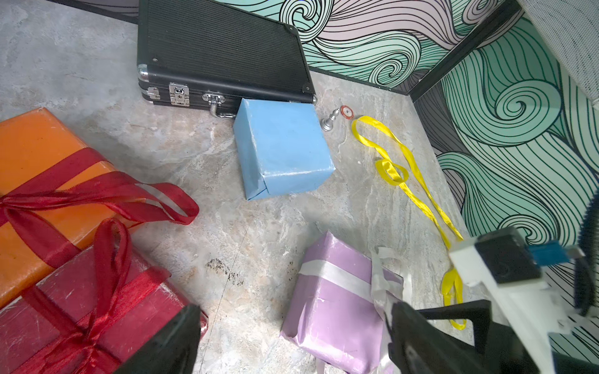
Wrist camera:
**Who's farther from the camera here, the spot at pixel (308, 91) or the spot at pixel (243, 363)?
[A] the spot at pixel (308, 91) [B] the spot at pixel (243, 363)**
[A] the spot at pixel (308, 91)

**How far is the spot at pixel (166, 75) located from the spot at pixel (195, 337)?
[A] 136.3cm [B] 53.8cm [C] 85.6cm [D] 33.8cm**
[D] 33.8cm

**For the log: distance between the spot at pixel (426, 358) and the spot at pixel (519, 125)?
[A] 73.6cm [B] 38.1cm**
[A] 73.6cm

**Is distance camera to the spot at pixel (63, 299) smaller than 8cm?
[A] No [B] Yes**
[A] No

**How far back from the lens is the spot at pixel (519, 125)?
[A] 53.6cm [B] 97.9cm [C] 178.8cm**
[A] 53.6cm

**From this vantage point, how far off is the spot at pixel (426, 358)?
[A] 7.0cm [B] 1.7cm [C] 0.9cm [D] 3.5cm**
[A] 7.0cm

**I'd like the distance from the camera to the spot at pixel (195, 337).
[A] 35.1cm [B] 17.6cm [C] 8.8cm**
[C] 8.8cm

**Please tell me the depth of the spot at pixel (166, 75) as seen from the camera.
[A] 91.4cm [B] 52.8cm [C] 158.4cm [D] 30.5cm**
[D] 30.5cm

